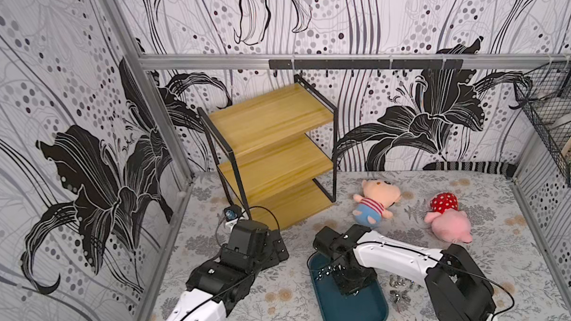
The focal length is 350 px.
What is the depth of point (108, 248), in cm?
84.9
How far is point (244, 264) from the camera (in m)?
0.59
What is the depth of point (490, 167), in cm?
124.0
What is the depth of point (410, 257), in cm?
60.5
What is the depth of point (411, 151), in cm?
121.5
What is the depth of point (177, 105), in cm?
106.4
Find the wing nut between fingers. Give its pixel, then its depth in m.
(399, 296), 0.928 m
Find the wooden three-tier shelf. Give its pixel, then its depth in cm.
(276, 152), 106.5 cm
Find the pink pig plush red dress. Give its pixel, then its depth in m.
(453, 225), 1.003 m
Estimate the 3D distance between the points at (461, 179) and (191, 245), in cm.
92.8
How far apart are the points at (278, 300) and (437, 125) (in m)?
0.74
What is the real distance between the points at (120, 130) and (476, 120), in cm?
103.6
